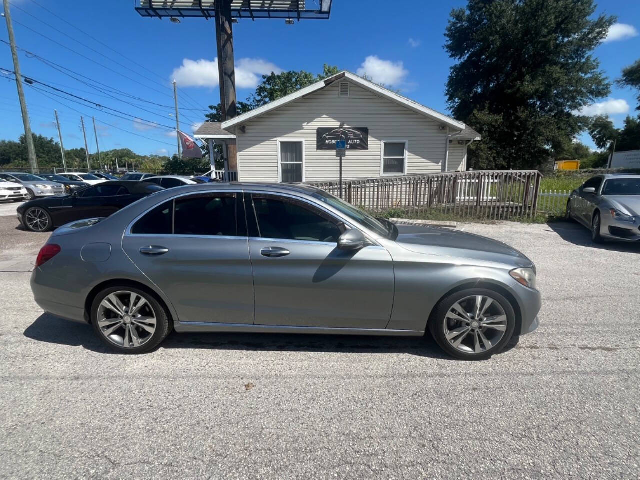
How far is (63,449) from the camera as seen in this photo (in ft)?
7.22

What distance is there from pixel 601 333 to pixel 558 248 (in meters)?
4.37

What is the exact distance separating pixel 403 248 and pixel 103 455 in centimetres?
256

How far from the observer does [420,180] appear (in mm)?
10891

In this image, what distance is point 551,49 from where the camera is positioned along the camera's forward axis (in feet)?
90.2

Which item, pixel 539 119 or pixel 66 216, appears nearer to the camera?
pixel 66 216

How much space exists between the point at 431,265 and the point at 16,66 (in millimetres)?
30122

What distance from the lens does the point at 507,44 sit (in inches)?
1126

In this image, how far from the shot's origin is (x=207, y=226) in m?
3.26

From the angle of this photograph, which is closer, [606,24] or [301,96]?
[301,96]

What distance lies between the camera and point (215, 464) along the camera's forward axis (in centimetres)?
209

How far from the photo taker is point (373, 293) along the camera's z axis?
3057 millimetres

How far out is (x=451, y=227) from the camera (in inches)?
373

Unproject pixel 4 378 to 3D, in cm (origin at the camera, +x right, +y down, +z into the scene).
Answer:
(-261, 114, 293)

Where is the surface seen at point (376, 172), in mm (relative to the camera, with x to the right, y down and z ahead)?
(2160, -2579, 13531)

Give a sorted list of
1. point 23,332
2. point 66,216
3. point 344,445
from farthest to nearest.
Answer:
point 66,216 → point 23,332 → point 344,445

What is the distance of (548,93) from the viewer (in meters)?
28.0

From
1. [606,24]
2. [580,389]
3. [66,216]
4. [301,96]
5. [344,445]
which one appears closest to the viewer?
[344,445]

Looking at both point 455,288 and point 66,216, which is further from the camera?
point 66,216

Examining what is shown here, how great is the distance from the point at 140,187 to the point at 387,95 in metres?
8.79

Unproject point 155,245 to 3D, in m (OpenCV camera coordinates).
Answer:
(-1.47, 0.05, 3.18)

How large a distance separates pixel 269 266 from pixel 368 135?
441 inches

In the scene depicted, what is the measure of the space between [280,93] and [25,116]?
19.6 m
